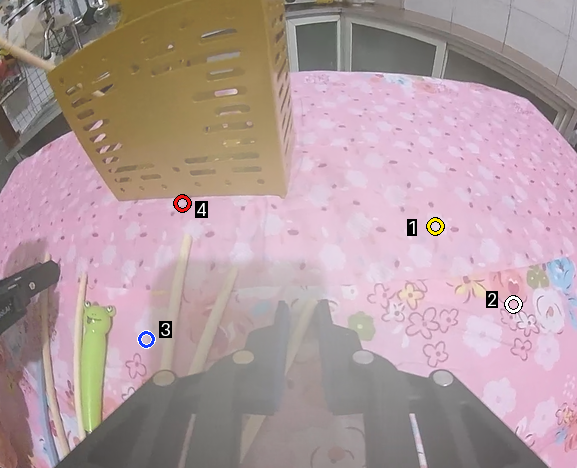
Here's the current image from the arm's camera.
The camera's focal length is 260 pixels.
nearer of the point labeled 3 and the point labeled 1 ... the point labeled 3
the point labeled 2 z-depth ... 10.8 centimetres
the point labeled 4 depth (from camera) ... 17.7 centimetres
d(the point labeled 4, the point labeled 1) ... 17.1 centimetres
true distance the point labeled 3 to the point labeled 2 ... 21.4 centimetres
